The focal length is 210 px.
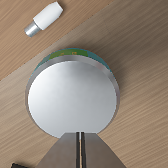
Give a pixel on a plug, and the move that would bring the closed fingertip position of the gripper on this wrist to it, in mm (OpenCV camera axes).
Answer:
(43,19), offset (-32, -87, 48)

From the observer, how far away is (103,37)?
19.5cm

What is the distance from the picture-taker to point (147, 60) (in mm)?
205

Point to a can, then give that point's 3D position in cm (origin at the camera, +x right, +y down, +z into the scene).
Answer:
[72, 93], at (-1.0, 0.8, 17.6)

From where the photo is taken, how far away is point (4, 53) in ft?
0.645

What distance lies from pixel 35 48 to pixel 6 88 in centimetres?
5.3

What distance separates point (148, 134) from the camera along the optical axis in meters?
0.238

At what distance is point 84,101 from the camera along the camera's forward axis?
179 millimetres

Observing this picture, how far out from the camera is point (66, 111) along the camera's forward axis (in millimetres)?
183

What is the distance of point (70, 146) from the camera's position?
0.109 metres

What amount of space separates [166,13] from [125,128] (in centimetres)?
12.4

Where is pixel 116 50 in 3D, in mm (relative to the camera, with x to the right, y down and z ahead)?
(31, -32, 200)

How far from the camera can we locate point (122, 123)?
0.758 ft

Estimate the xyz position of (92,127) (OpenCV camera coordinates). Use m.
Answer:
(0.007, 0.040, 0.190)
